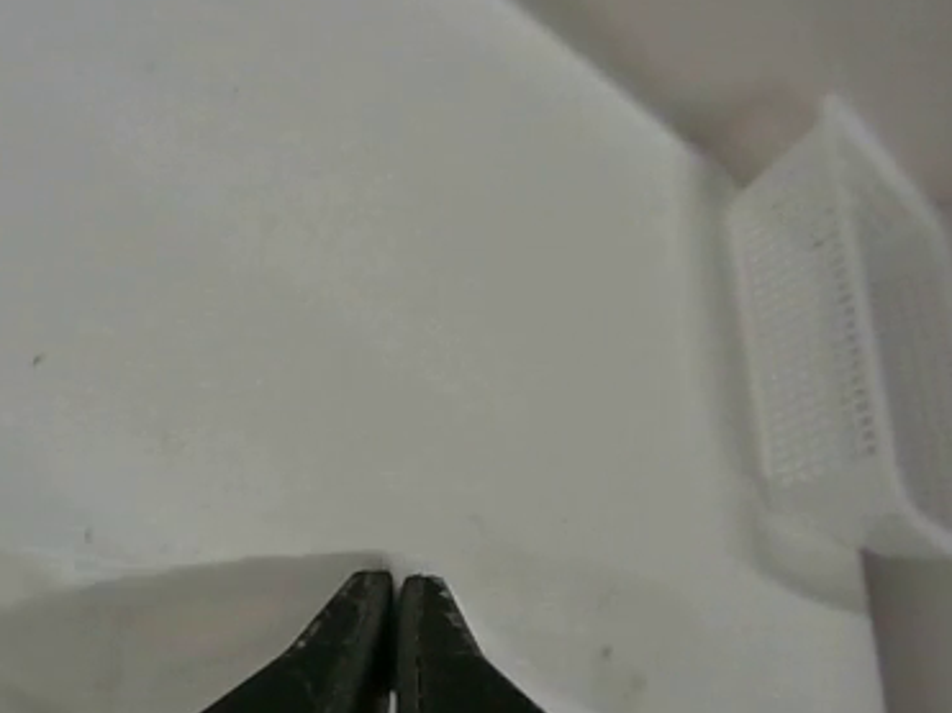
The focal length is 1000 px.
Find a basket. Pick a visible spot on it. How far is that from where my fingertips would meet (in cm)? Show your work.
Where the fingertips would meet: pixel (392, 597), depth ≈ 14.9 cm
Basket: pixel (868, 396), depth ≈ 66.7 cm
Forward = object depth - fingertip depth = 66.7 - 14.9 = 51.8 cm
Right of the fingertips ≈ 30.2 cm
Down from the fingertips ≈ -7.7 cm
Straight-line distance = sqrt(forward^2 + right^2 + down^2) = sqrt(51.8^2 + 30.2^2 + (-7.7)^2) = 60.5 cm
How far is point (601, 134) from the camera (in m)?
0.695
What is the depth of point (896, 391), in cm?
88.3
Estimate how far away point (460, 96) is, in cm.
58.3
